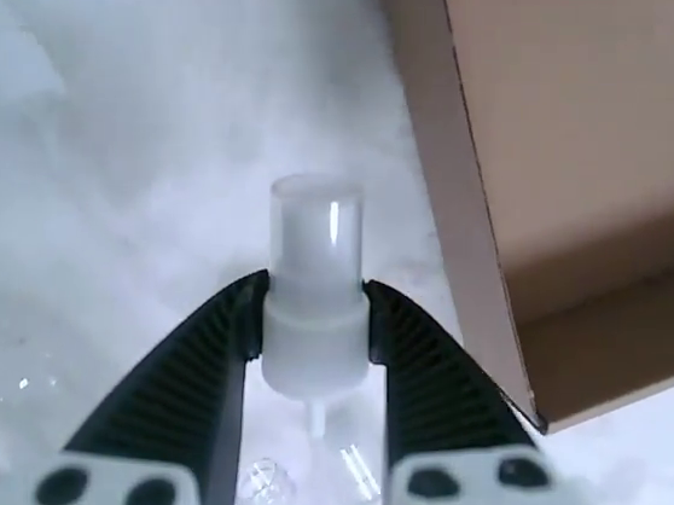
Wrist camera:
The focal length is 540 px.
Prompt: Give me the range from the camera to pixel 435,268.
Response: 8.5 inches.

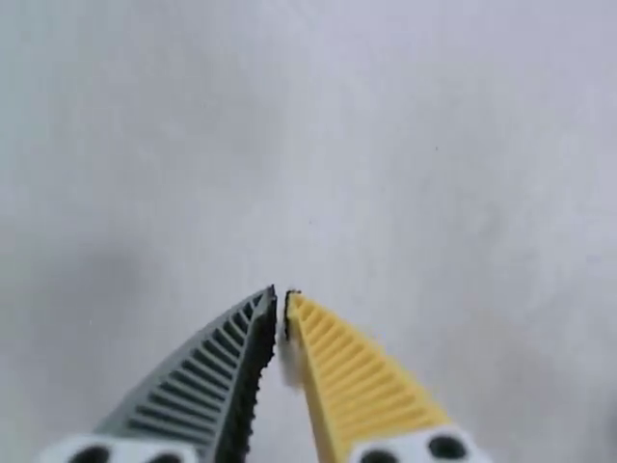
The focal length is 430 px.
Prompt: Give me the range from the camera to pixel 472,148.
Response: 8.0 inches.

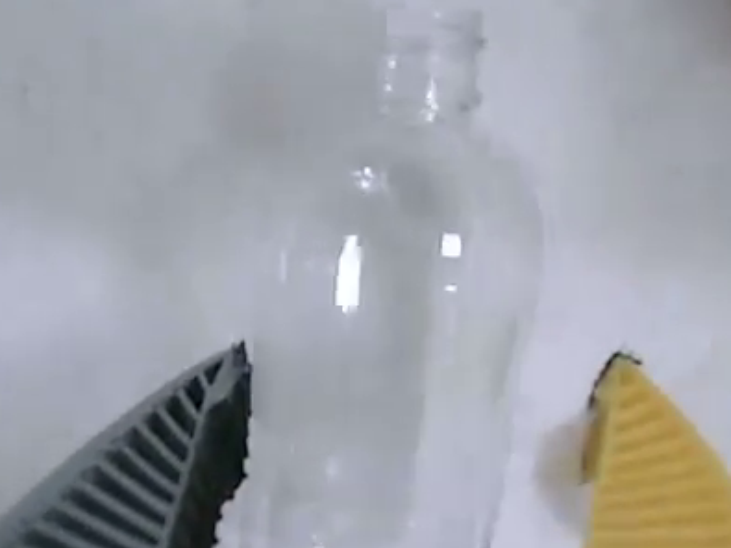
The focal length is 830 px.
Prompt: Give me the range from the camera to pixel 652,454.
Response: 4.3 inches.

